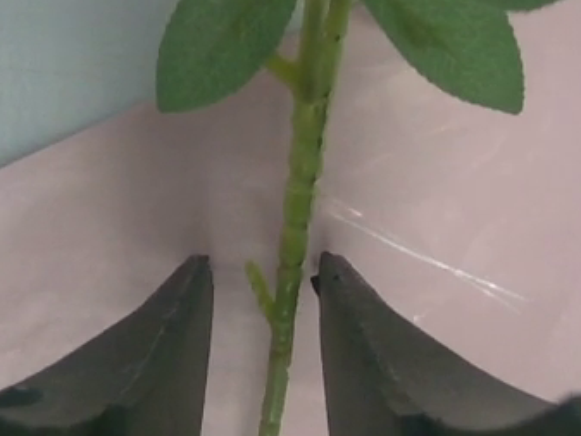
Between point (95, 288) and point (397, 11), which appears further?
point (95, 288)

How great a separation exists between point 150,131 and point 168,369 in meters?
0.066

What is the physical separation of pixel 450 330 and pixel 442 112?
0.054 m

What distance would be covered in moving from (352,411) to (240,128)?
0.231ft

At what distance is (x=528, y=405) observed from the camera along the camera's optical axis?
0.230 ft

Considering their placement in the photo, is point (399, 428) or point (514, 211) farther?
point (514, 211)

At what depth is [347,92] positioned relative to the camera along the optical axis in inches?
5.50

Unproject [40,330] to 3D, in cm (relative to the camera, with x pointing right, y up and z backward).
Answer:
(-5.8, -2.6, -15.4)

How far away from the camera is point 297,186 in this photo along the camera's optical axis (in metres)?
0.144

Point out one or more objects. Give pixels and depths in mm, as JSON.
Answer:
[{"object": "stem", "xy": [302, 181], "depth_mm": 143}]

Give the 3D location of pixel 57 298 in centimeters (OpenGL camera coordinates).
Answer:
(-5.3, -1.8, -15.1)

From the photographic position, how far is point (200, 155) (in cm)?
14.2

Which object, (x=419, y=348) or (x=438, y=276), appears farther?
(x=438, y=276)

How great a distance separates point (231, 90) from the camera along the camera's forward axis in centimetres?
11.8

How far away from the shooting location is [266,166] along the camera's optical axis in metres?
0.144

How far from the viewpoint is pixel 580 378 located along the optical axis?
17.3 cm

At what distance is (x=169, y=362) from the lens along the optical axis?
8.7 centimetres
